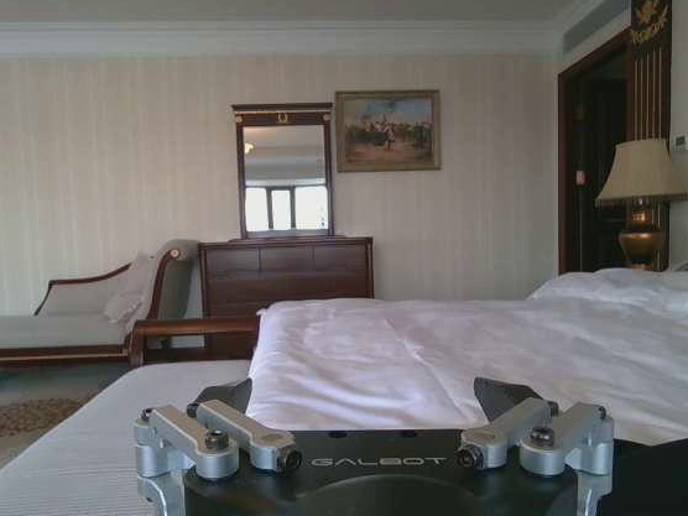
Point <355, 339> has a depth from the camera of 1.09 m.
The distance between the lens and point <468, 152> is 3.85 m.
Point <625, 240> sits 2.64 m from the camera.
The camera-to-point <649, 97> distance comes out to 2.86 m.
